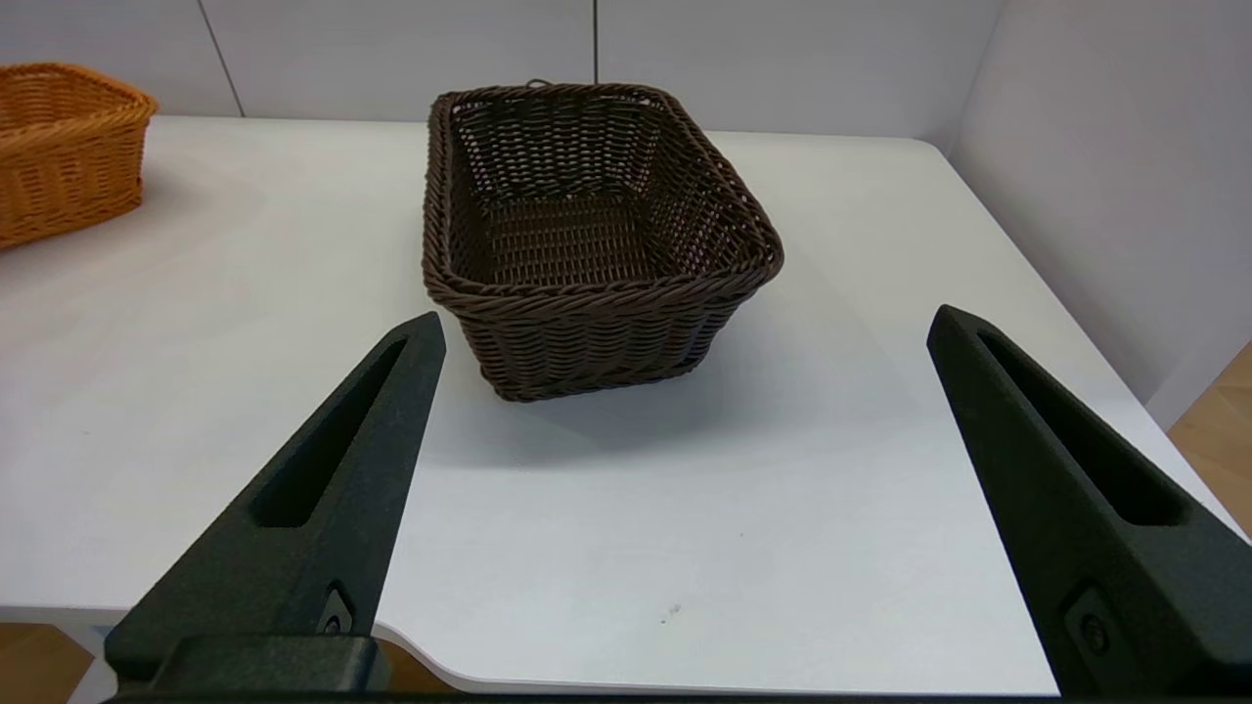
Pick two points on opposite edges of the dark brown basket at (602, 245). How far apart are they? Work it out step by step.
Physical span ≈ 19.9 cm
Opposite edges: (423, 256), (760, 208)
Apparent span = √((760 - 423)² + (256 - 208)²) = 340 px
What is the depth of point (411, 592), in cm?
28.8
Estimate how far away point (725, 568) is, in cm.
30.1
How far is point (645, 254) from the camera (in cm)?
51.4
